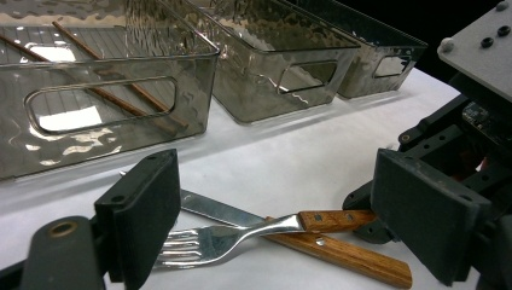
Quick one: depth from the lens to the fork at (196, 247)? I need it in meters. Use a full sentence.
In camera coordinates, the fork at (196, 247) has a depth of 0.154 m.
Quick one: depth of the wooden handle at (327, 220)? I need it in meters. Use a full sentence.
In camera coordinates, the wooden handle at (327, 220) has a depth of 0.167 m.
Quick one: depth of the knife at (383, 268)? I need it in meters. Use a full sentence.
In camera coordinates, the knife at (383, 268) has a depth of 0.160 m.
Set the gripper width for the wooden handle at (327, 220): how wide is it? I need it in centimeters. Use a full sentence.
The true width of the wooden handle at (327, 220) is 1.3 cm.
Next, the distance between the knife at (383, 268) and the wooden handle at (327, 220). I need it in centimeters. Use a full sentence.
distance from the knife at (383, 268) to the wooden handle at (327, 220) is roughly 4.4 cm
